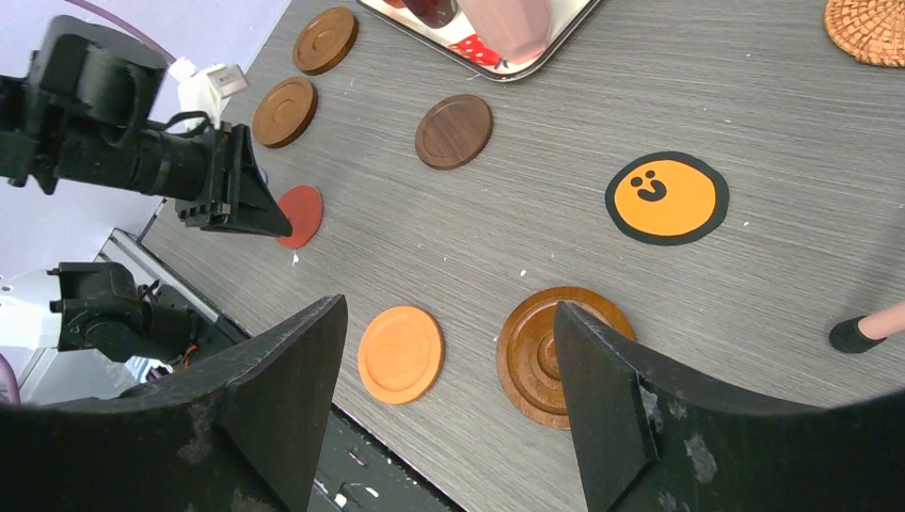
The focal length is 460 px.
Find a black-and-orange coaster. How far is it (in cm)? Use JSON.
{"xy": [667, 192], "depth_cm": 37.0}
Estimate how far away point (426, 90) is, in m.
0.53
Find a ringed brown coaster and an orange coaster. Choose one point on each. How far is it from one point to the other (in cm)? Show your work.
Ringed brown coaster: pixel (287, 107), depth ≈ 63.3 cm
Orange coaster: pixel (400, 349), depth ≈ 42.5 cm
Difference in the image plane ≈ 34.4 cm
Depth difference = 63.3 - 42.5 = 20.8 cm
Straight-line distance = sqrt(difference in the image plane^2 + depth difference^2) = sqrt(34.4^2 + 20.8^2) = 40.2 cm
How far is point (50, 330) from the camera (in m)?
0.43
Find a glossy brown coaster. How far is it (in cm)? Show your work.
Location: (454, 132)
Edge pixels: (424, 161), (484, 102)
Span in the image = sqrt((484 - 424)^2 + (161 - 102)^2) = 84 px
True span ≈ 8.8 cm
Distance = focal length * true span / span in the image = 460 * 8.8 / 84 = 48.2 cm
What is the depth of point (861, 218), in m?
0.31
